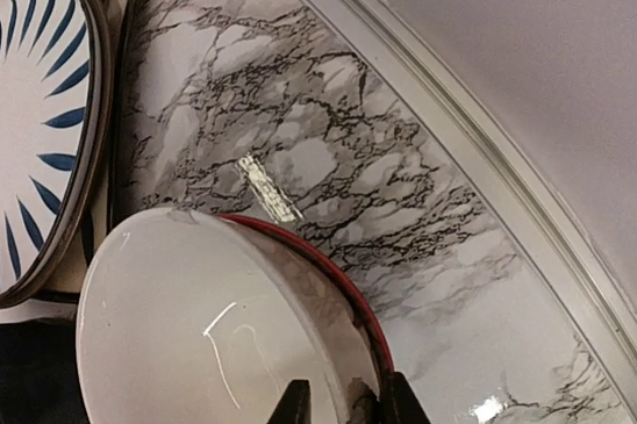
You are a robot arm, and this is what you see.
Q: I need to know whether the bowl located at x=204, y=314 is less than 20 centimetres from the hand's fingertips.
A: Yes
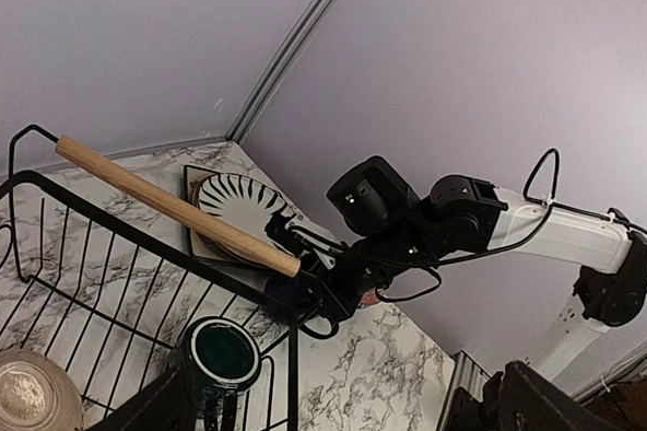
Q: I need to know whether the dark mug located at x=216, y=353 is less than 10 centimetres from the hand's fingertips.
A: No
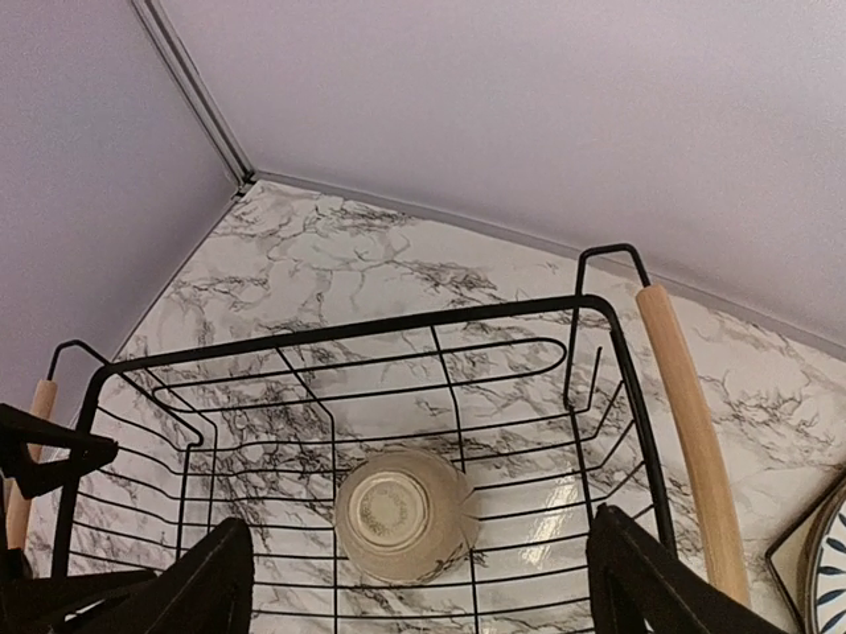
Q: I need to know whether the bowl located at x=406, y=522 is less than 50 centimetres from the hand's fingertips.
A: Yes
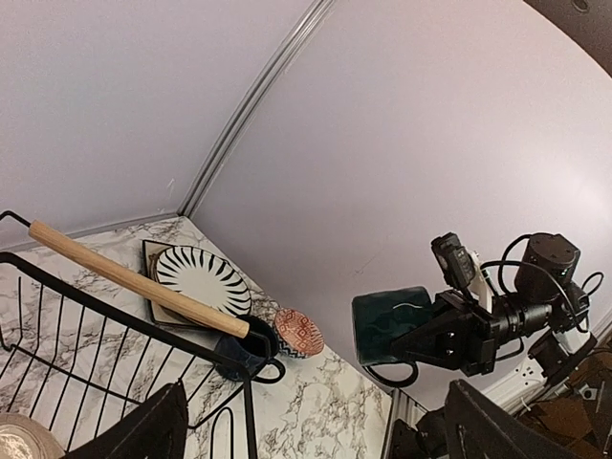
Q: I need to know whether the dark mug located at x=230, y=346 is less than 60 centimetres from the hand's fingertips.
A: Yes
